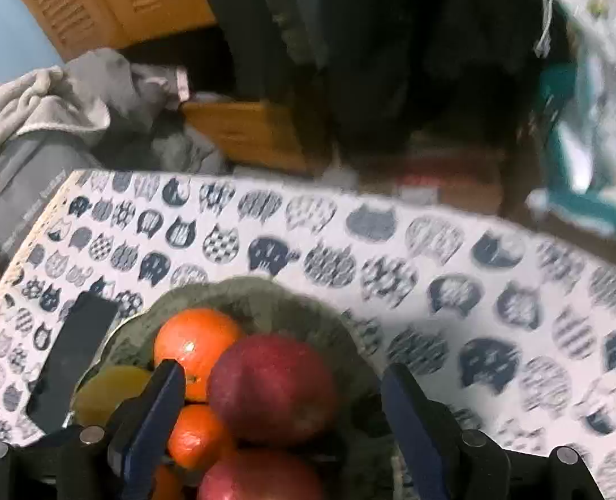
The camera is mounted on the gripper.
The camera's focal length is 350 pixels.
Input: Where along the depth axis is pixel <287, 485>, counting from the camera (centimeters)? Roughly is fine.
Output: 14 cm
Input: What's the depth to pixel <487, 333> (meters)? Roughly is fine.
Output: 0.20 m
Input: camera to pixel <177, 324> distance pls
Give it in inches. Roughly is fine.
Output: 8 in
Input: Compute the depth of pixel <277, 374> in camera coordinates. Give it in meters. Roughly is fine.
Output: 0.17 m
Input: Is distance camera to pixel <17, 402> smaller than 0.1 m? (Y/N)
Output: N
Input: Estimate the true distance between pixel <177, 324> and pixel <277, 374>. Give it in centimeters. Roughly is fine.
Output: 8 cm
